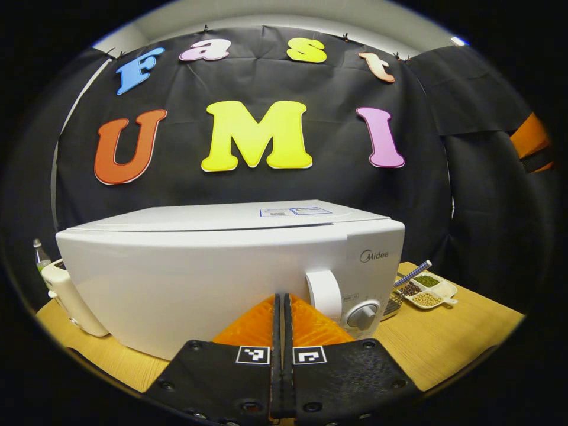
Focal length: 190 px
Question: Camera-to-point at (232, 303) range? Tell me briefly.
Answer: Around 5.4 in.

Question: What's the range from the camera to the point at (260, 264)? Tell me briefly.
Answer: Looks like 5.3 in.

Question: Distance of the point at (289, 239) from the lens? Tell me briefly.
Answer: I'd say 5.4 in.

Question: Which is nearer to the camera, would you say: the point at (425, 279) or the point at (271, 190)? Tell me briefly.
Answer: The point at (425, 279), I think.

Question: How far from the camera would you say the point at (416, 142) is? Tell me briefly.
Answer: Maybe 24.6 in.

